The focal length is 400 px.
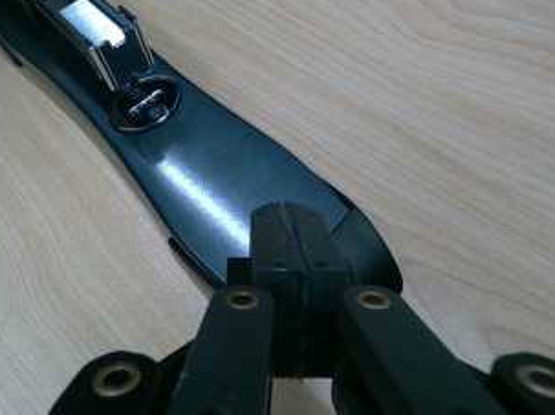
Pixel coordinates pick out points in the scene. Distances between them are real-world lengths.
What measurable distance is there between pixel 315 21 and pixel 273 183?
0.10 metres

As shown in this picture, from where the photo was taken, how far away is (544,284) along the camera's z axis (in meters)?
0.12

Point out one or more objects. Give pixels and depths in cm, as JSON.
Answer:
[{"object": "metal staple channel", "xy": [94, 26], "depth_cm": 12.6}]

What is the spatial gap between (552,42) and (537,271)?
104 mm

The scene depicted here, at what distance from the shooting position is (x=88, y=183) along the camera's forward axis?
14.8 cm

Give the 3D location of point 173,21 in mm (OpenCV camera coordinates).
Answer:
(-52, -92, 193)

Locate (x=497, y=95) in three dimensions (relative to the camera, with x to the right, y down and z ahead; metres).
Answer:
(0.084, -0.043, 0.159)

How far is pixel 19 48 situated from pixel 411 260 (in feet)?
0.60

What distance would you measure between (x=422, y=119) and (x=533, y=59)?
5.6 cm

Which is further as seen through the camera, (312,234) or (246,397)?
(312,234)

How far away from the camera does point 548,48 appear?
16.9 centimetres

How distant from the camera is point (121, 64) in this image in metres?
0.13

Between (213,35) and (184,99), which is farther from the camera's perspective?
(213,35)

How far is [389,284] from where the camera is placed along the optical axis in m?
0.10

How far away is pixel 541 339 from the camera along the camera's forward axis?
0.12m

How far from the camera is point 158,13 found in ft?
0.65

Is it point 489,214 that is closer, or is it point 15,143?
point 489,214

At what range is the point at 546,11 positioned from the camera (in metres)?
0.18
